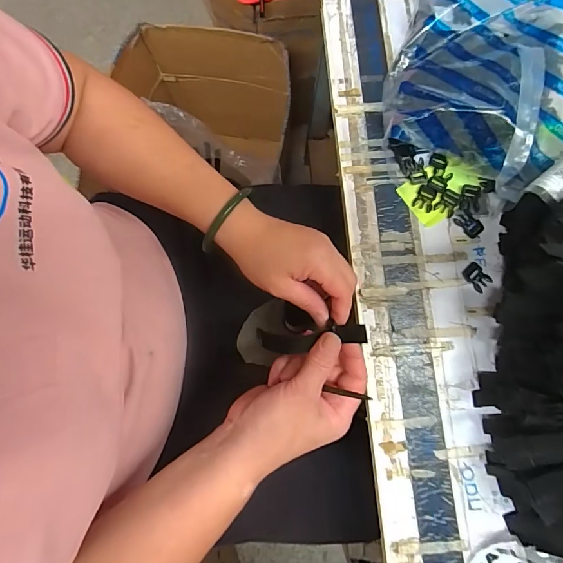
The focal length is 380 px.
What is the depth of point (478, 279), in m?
0.423
